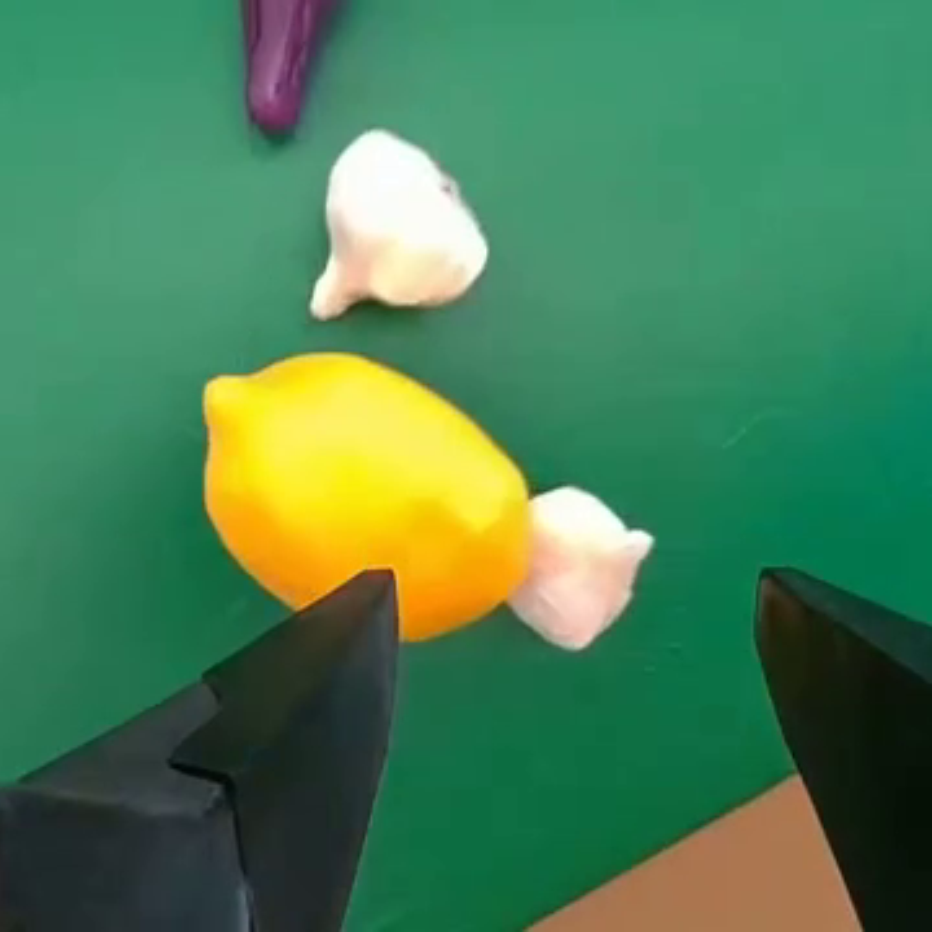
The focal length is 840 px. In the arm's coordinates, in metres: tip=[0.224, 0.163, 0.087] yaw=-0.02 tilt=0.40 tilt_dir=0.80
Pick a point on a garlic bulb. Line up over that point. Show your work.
Garlic bulb: pixel (576, 563)
Spot straight below the gripper: (479, 560)
Offset right in the image: about 0.027 m
Offset up in the image: about -0.005 m
Image right, in the arm's axes = (cos(yaw), sin(yaw)) = (cos(-0.02), sin(-0.02)) = (1.000, -0.020)
Image up, in the arm's axes = (-sin(yaw), cos(yaw)) = (0.020, 1.000)
Move = offset right * image right + offset up * image up = 0.027 * (1.000, -0.020) + (-0.005) * (0.020, 1.000) = (0.027, -0.006) m
Goal = tip + move = (0.224, 0.163) + (0.027, -0.006) = (0.251, 0.157) m
Length of the move = sqrt(0.027^2 + (-0.006)^2) = 0.028 m
Lined up before moving (within 0.02 m)? 0.028 >= 0.02, so no
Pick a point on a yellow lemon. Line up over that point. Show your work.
Yellow lemon: pixel (363, 493)
Spot straight below the gripper: (479, 560)
Offset right in the image: about -0.021 m
Offset up in the image: about 0.013 m
Image right, in the arm's axes = (cos(yaw), sin(yaw)) = (cos(-0.02), sin(-0.02)) = (1.000, -0.020)
Image up, in the arm's axes = (-sin(yaw), cos(yaw)) = (0.020, 1.000)
Move = offset right * image right + offset up * image up = -0.021 * (1.000, -0.020) + 0.013 * (0.020, 1.000) = (-0.021, 0.013) m
Goal = tip + move = (0.224, 0.163) + (-0.021, 0.013) = (0.203, 0.176) m
Length of the move = sqrt((-0.021)^2 + 0.013^2) = 0.025 m
Lined up before moving (within 0.02 m)? 0.025 >= 0.02, so no
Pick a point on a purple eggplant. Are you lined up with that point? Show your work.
Purple eggplant: pixel (280, 60)
Spot straight below the gripper: (479, 560)
Offset right in the image: about -0.034 m
Offset up in the image: about 0.098 m
Image right, in the arm's axes = (cos(yaw), sin(yaw)) = (cos(-0.02), sin(-0.02)) = (1.000, -0.020)
Image up, in the arm's axes = (-sin(yaw), cos(yaw)) = (0.020, 1.000)
Move = offset right * image right + offset up * image up = -0.034 * (1.000, -0.020) + 0.098 * (0.020, 1.000) = (-0.032, 0.099) m
Goal = tip + move = (0.224, 0.163) + (-0.032, 0.099) = (0.192, 0.262) m
Length of the move = sqrt((-0.032)^2 + 0.099^2) = 0.104 m
Lined up (within 0.02 m)? 0.104 >= 0.02, so no
